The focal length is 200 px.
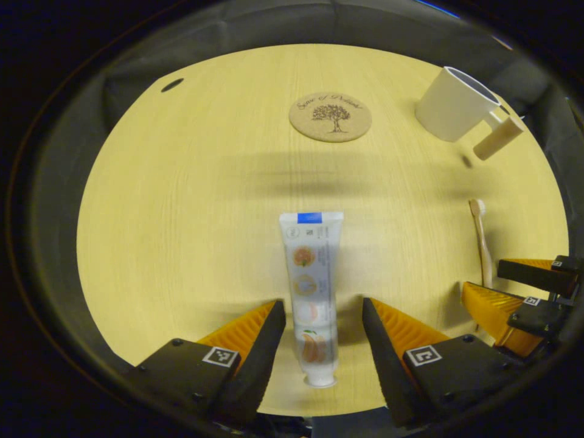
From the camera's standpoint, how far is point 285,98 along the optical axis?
19.5cm

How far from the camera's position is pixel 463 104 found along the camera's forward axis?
0.107m

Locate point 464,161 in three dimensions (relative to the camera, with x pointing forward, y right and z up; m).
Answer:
(0.161, 0.209, 0.086)

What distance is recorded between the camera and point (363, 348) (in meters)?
0.128

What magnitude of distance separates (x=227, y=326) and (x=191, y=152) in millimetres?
192

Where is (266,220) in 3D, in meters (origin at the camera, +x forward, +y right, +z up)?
(0.160, -0.021, -0.001)

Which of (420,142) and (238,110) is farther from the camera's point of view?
(238,110)

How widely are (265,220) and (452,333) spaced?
0.236 m

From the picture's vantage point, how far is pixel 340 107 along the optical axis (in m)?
0.184

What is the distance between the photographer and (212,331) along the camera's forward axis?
14.1cm

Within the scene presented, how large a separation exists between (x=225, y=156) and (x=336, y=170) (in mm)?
109

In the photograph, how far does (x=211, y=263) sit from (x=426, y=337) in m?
0.169

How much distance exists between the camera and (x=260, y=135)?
182 mm

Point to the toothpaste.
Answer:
(311,292)

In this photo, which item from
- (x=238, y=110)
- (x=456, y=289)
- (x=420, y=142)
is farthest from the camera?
(x=238, y=110)

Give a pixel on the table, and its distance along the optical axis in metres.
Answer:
(190, 201), 0.171 metres

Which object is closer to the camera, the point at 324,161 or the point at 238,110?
the point at 324,161

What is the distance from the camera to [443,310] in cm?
12.6

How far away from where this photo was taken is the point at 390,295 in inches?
5.39
